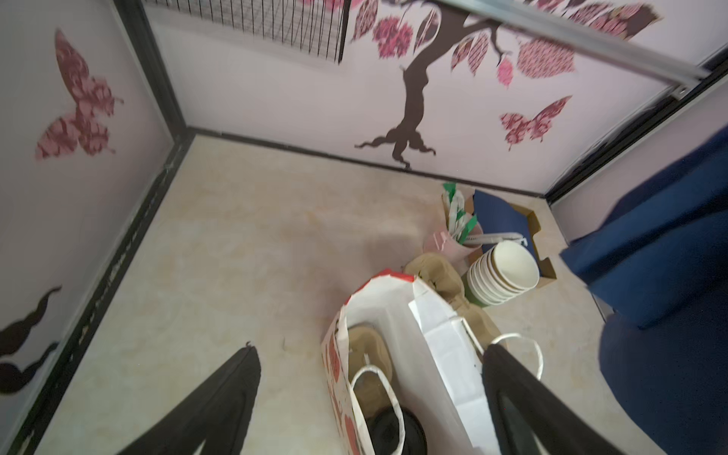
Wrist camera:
What does the arm have to do, in the gripper's frame, to bring its fingertips to the black lid at 413,433? Reply in plain English. Answer: The black lid at 413,433 is 2.6 inches right, 12.8 inches down and 5.1 inches forward.
What is the remaining forward travel for the fingers to reach the tan carrier at 368,347? Reply in plain English. Answer: 10.1 inches along the approach axis.
If I wanted my jaws lined up with the tan carrier at 368,347, how far would I slide sideways? Reply in plain English. Answer: For the tan carrier at 368,347: 0.1 inches right.
Would the gripper still be short of the open paper bag at 433,327 after advancing 3.9 inches in the direction it points? Answer: Yes
Tell me whether the open paper bag at 433,327 is left or right of the end effector. Reply in plain English. Answer: It's right for the open paper bag at 433,327.
